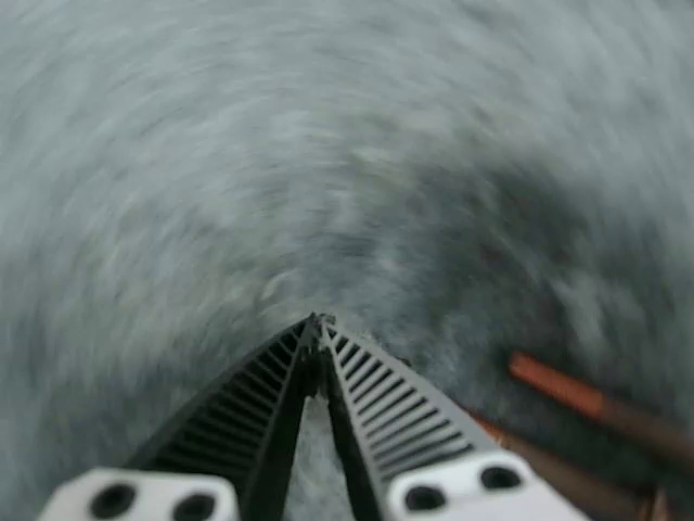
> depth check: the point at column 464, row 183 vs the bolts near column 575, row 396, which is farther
point at column 464, row 183
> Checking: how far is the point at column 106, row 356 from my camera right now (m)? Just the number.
0.176
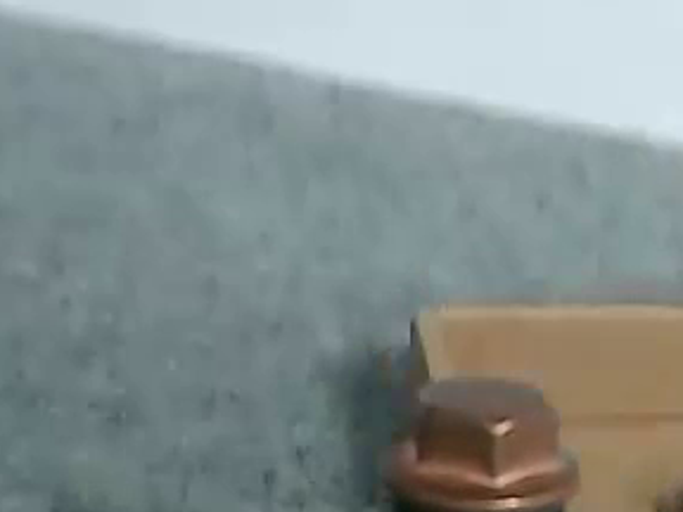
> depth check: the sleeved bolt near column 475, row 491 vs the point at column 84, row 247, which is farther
point at column 84, row 247
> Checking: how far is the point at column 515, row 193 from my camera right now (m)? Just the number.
0.395
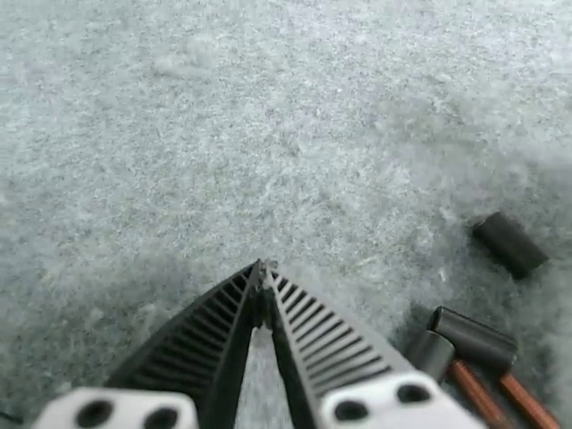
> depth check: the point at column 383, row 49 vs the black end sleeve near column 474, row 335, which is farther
point at column 383, row 49
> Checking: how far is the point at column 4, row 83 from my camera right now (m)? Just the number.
0.254
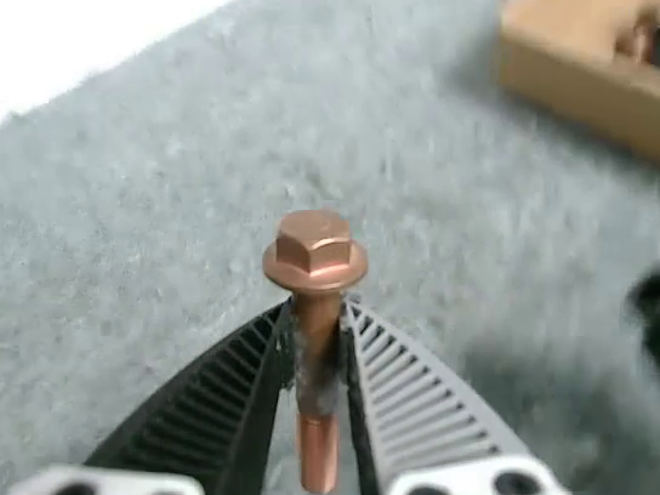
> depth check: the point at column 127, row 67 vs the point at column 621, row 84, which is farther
point at column 127, row 67
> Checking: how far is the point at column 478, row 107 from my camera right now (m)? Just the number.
0.302
